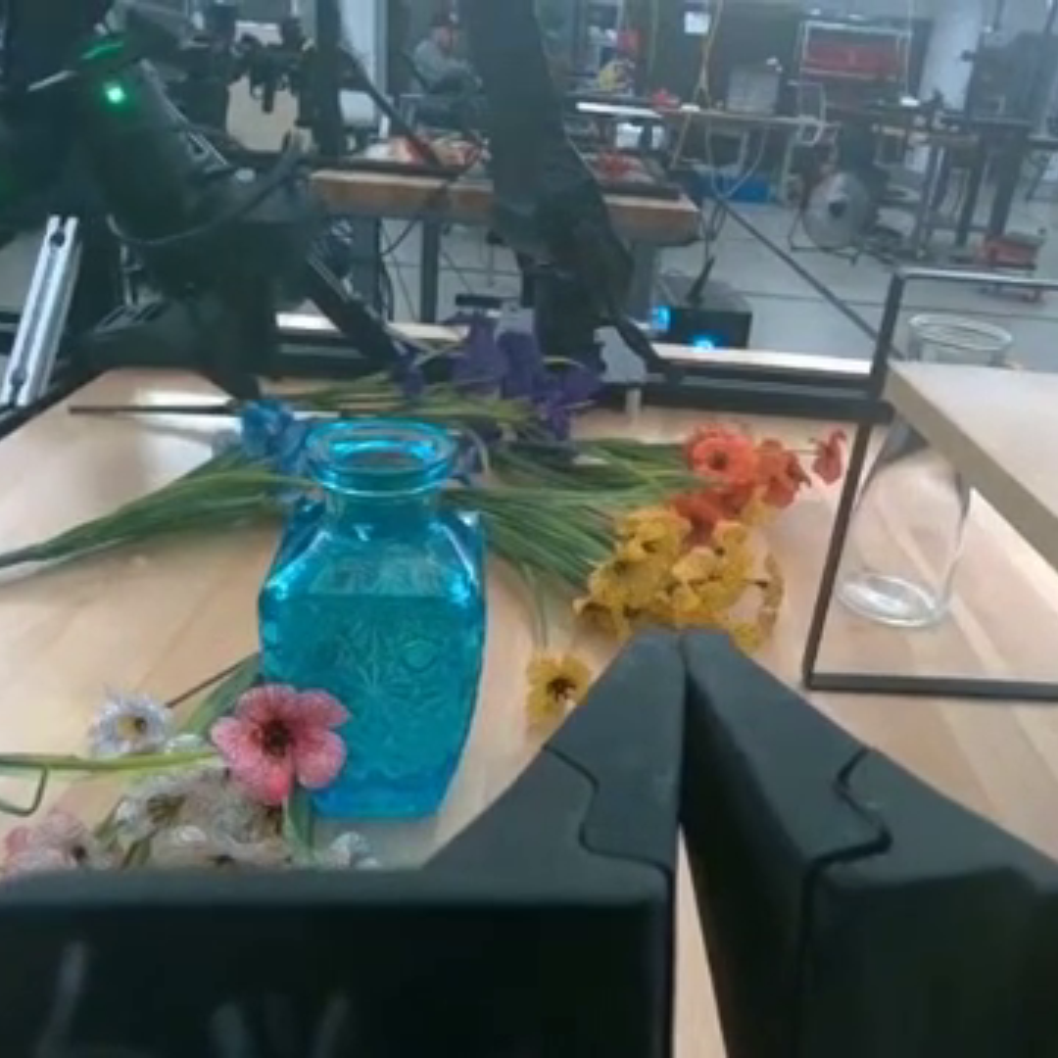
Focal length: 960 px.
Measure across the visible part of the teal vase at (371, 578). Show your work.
True size ≈ 13.3 cm
Edges: (371, 418), (371, 821)
Apparent size = 821 − 418 = 403 px
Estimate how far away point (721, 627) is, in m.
0.421
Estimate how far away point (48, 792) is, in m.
0.321
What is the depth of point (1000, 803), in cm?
35.4
